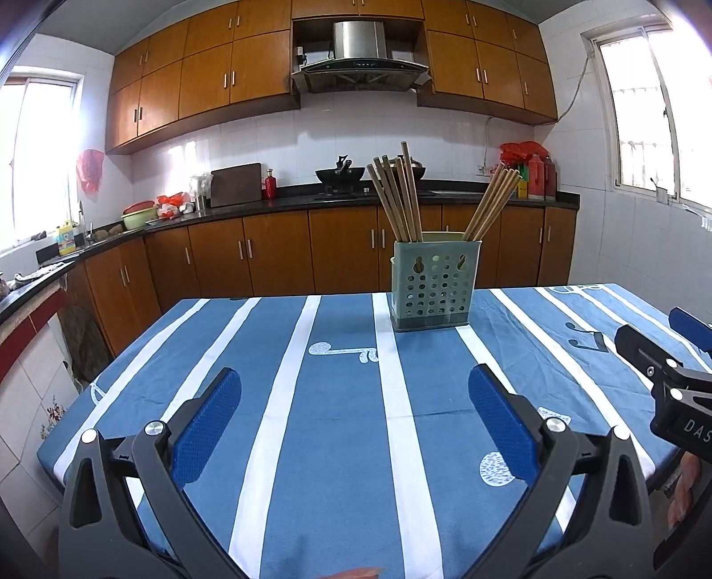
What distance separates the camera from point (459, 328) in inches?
16.82

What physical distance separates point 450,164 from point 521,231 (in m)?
0.788

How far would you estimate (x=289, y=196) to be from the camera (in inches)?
75.77

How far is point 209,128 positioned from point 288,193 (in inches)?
36.03

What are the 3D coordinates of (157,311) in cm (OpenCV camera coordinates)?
(-137.7, 15.5, 155.4)

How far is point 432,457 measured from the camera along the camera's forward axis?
21.2 cm

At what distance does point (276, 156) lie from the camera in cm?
183.5

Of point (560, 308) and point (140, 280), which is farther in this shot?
point (140, 280)

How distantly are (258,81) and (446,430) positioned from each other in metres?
1.939

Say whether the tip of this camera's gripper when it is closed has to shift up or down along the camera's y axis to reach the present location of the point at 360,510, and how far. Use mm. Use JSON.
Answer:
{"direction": "down", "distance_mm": 141}

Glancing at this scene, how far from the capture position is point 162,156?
1727 millimetres

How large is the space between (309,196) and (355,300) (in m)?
1.412

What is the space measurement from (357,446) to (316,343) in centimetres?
19.9

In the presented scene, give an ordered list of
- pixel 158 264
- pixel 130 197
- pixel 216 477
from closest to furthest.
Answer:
pixel 216 477 → pixel 158 264 → pixel 130 197

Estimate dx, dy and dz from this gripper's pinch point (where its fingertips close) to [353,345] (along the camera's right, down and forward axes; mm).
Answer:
(-1, 48, 269)

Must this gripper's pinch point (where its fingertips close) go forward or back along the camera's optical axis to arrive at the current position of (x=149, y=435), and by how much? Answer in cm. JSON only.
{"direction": "back", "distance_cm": 7.4}

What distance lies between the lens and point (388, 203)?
0.334 metres

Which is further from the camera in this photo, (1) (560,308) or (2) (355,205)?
(2) (355,205)

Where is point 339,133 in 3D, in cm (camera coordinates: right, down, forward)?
(-11.5, -115.1, 180.7)

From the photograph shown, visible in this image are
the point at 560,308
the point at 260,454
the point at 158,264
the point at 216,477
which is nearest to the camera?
the point at 216,477

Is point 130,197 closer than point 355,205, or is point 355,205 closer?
point 355,205

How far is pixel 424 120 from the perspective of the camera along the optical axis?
1.792 meters

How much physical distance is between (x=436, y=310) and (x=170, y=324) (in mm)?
495

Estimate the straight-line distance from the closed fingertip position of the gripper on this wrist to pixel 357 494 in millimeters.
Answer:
144

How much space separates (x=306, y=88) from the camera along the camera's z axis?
5.124 ft

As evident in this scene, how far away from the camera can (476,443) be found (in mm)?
218

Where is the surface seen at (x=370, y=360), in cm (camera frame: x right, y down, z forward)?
(2.2, 9.7, 36.3)
